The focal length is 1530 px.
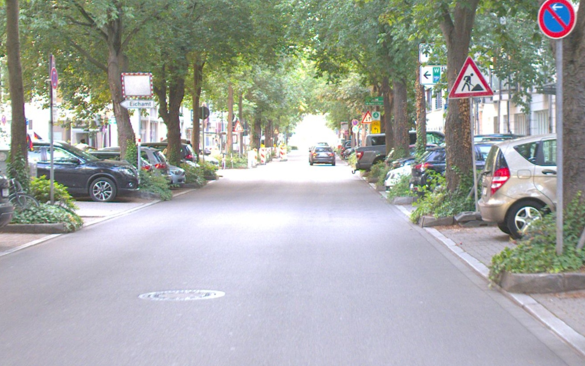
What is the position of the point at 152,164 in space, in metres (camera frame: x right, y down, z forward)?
(-4.12, -0.55, 44.97)

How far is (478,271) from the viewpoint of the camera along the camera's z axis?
1725 cm

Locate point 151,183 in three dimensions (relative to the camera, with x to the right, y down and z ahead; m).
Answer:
(-4.09, 0.03, 44.54)

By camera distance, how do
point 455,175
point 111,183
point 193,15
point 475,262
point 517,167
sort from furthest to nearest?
point 193,15, point 111,183, point 455,175, point 517,167, point 475,262

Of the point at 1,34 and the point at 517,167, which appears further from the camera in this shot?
the point at 1,34

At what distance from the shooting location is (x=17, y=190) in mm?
23891

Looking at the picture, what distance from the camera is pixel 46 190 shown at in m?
28.8

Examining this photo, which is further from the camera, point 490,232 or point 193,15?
point 193,15

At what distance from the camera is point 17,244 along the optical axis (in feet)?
74.2

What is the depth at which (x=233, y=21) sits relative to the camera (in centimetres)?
5501

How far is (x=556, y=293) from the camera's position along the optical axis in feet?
48.0

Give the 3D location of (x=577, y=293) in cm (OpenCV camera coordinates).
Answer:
(270, 104, 1441)

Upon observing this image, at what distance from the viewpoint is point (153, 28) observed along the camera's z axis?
45067 millimetres

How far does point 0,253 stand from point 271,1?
100 feet

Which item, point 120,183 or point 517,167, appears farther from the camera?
point 120,183

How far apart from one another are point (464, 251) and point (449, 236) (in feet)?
8.42

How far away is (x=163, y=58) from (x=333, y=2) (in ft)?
33.7

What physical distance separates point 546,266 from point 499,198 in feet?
27.9

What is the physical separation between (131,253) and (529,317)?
856cm

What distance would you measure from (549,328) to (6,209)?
1321 centimetres

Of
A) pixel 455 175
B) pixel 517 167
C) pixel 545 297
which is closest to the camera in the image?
pixel 545 297

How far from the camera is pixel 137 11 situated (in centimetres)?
4528

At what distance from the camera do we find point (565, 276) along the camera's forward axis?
48.7ft
